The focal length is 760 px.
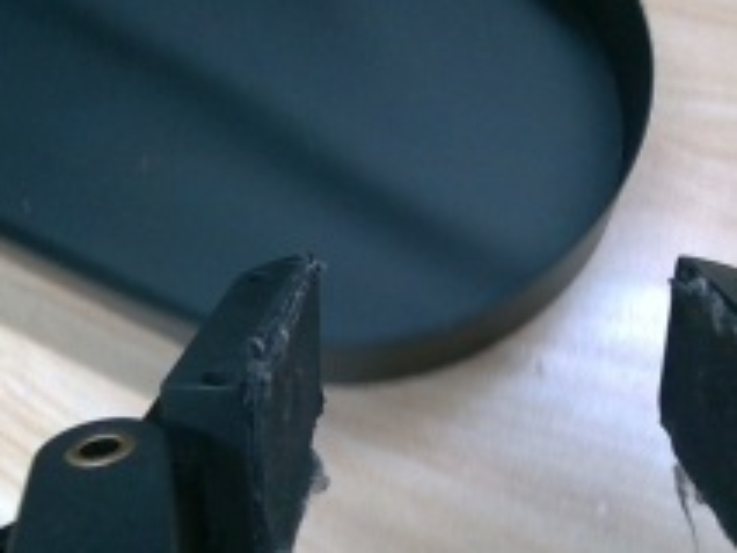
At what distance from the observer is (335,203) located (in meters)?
0.202

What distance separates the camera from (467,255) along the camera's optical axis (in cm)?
19.1

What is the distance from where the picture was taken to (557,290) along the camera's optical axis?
18.0 cm

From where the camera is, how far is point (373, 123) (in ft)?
0.695

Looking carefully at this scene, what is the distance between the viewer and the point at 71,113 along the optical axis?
0.735 ft

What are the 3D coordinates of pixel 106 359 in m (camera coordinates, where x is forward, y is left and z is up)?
(0.192, 0.064, -0.021)

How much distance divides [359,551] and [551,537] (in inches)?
1.66

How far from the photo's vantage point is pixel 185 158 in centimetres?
21.4

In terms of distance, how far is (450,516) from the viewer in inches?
6.57

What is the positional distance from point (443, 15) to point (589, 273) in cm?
9.1

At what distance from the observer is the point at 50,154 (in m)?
0.218

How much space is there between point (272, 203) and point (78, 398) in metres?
0.068

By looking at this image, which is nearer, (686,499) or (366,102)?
(686,499)

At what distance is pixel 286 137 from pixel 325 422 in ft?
0.267

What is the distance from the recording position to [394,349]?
0.160 meters

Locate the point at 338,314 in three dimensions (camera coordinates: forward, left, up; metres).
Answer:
(0.188, 0.007, -0.009)

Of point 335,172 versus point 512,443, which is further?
point 335,172

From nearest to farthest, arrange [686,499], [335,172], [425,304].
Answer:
[686,499] < [425,304] < [335,172]

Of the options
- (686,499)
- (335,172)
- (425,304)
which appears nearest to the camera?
(686,499)

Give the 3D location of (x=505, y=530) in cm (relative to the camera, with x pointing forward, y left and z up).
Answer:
(16.4, -3.1, -5.6)

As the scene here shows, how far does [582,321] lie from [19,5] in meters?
0.197

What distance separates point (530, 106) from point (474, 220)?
39 millimetres

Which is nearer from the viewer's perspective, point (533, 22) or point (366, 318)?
point (366, 318)
